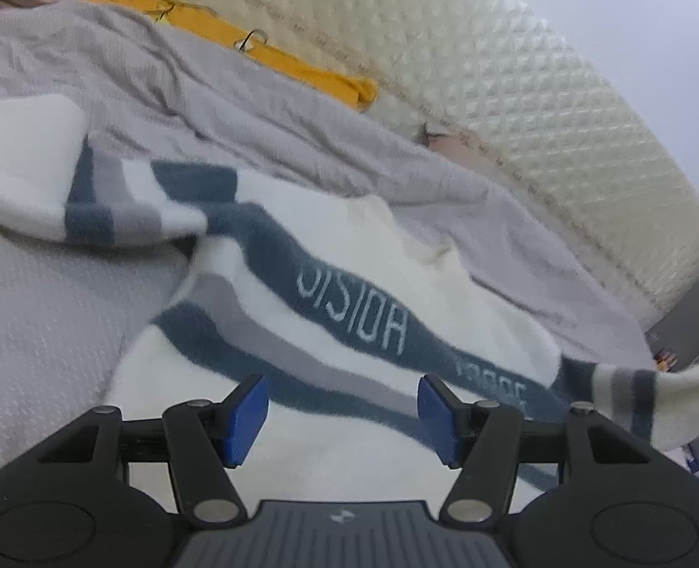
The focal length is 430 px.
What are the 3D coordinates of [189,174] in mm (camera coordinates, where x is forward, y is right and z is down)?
(392, -154, -105)

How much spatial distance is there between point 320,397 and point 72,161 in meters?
0.274

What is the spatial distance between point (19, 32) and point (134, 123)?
26.8 centimetres

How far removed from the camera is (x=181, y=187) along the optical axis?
37.4 cm

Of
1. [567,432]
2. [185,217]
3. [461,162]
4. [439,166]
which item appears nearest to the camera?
[567,432]

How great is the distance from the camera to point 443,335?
1.610ft

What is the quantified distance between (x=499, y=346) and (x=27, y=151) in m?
0.546

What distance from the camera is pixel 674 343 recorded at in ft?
4.227

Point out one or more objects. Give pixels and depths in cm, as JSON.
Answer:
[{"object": "grey bed", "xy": [1, 325], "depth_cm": 20.3}]

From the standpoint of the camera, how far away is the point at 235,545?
0.052 metres

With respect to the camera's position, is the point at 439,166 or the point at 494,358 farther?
the point at 439,166

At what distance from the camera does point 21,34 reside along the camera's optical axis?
389 millimetres

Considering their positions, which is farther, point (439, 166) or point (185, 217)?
point (439, 166)

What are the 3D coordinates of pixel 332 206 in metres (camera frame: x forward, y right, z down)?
(0.493, -0.019, -0.088)

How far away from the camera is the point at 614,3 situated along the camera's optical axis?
0.820 meters

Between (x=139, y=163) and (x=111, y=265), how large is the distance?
149 mm

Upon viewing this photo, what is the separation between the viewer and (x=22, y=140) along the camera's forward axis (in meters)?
0.259

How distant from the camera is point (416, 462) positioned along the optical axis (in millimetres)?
310
